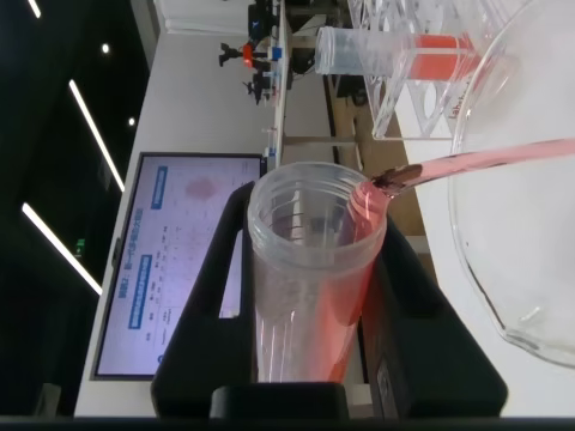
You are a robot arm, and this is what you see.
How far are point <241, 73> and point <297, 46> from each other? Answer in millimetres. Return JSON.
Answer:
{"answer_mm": 2138}
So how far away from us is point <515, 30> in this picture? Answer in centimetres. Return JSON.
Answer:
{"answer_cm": 24.9}
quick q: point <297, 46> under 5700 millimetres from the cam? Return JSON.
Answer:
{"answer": true}
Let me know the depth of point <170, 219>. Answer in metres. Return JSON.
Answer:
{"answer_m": 3.157}
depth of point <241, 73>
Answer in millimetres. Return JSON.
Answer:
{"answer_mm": 4447}
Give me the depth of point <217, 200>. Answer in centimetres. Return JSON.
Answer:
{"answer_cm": 328.3}
